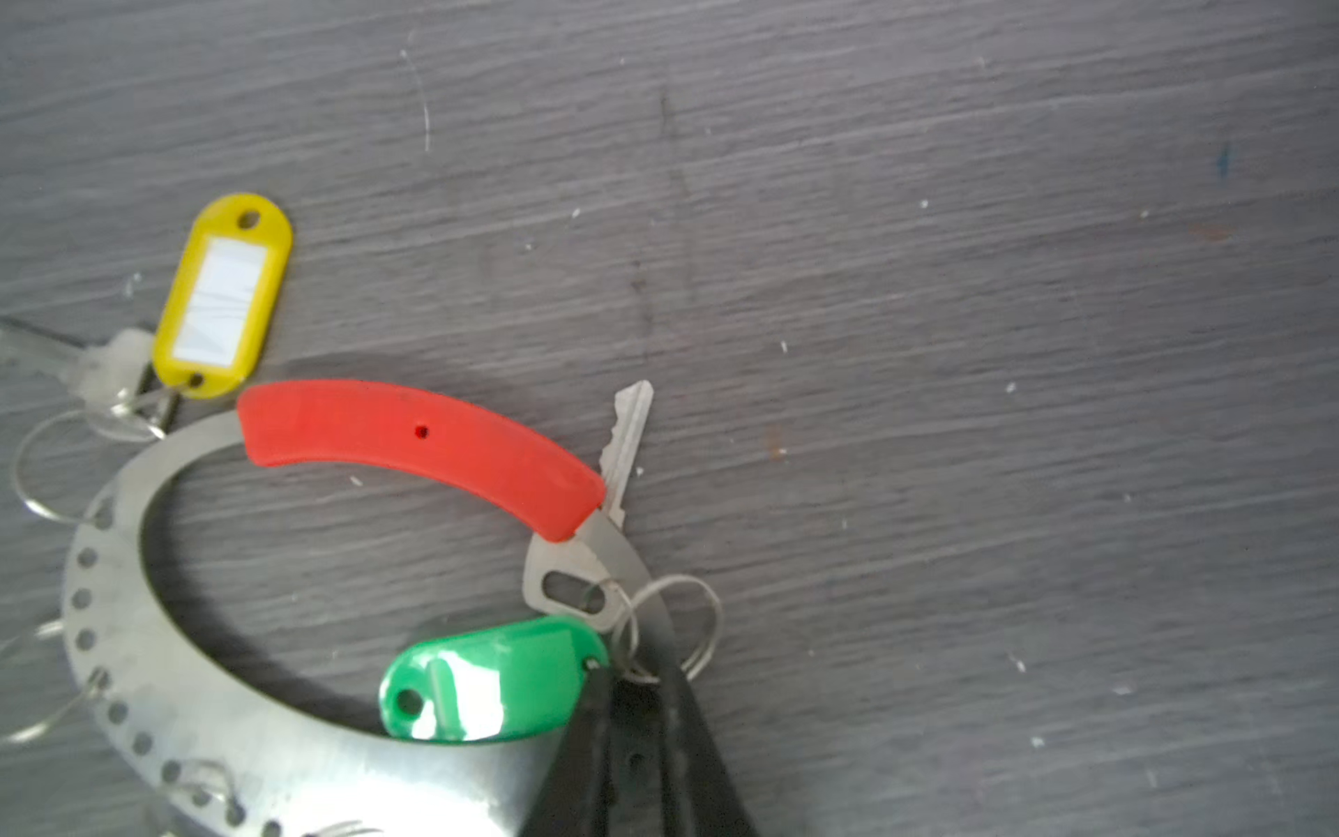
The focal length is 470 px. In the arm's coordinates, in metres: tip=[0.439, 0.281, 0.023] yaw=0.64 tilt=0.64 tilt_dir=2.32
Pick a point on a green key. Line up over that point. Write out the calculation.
Green key: pixel (490, 684)
Where the gripper would land: (635, 681)
Error right in the image: about -0.029 m
Error up in the image: about 0.001 m
Image right, in the arm's axes = (cos(yaw), sin(yaw)) = (cos(0.64), sin(0.64)) = (0.802, 0.597)
Image up, in the arm's axes = (-sin(yaw), cos(yaw)) = (-0.597, 0.802)
Move = error right * image right + error up * image up = -0.029 * (0.802, 0.597) + 0.001 * (-0.597, 0.802) = (-0.024, -0.017) m
Target = tip + move = (0.439, 0.281) + (-0.024, -0.017) = (0.415, 0.264) m
Distance to move = sqrt((-0.024)^2 + (-0.017)^2) = 0.029 m
Lined up to begin with (within 0.02 m)? 0.029 >= 0.02, so no
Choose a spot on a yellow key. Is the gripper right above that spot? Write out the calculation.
Yellow key: pixel (230, 274)
Where the gripper would land: (635, 681)
Error right in the image: about -0.095 m
Error up in the image: about 0.087 m
Image right, in the arm's axes = (cos(yaw), sin(yaw)) = (cos(0.64), sin(0.64)) = (0.802, 0.597)
Image up, in the arm's axes = (-sin(yaw), cos(yaw)) = (-0.597, 0.802)
Move = error right * image right + error up * image up = -0.095 * (0.802, 0.597) + 0.087 * (-0.597, 0.802) = (-0.128, 0.013) m
Target = tip + move = (0.439, 0.281) + (-0.128, 0.013) = (0.311, 0.294) m
Distance to move = sqrt((-0.128)^2 + 0.013^2) = 0.129 m
Lined up (within 0.02 m)? 0.129 >= 0.02, so no
